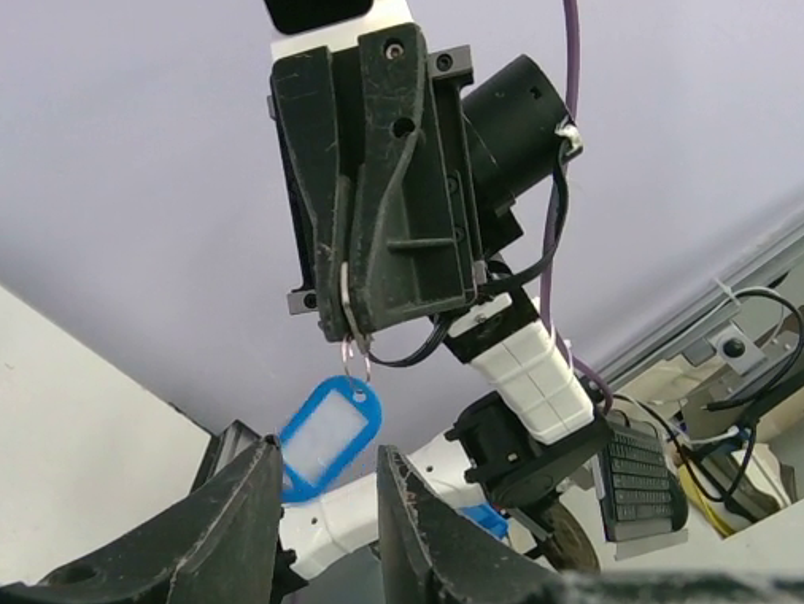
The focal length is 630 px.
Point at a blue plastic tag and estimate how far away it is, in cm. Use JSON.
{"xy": [337, 422], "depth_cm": 17.4}
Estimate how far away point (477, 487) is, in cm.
56.6
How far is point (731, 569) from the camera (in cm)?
234.1
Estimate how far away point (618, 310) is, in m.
0.787
